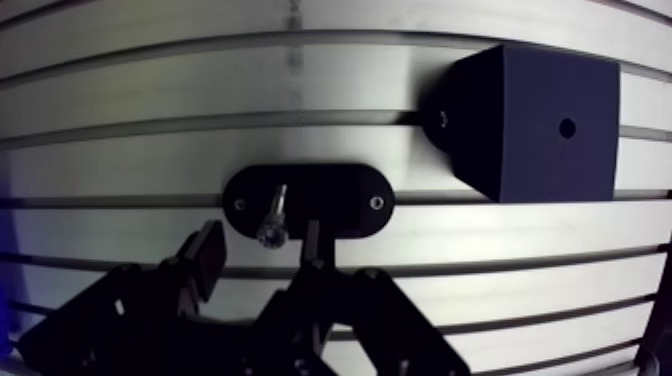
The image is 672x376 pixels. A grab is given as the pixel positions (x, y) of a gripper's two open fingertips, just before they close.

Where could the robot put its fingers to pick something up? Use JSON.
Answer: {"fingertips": [[478, 205], [482, 38]]}

